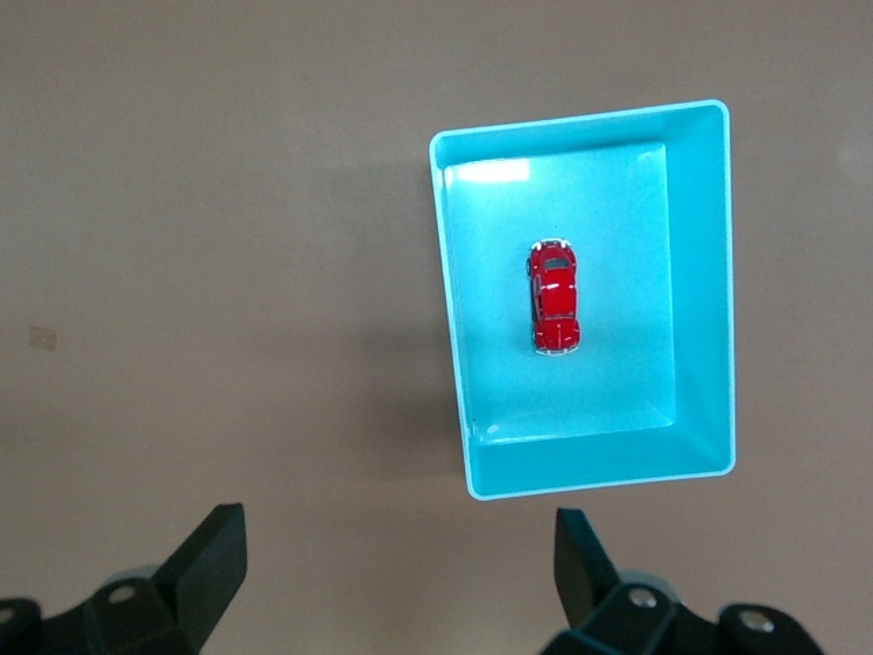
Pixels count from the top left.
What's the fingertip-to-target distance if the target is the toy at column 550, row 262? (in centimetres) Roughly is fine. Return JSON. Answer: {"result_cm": 38}
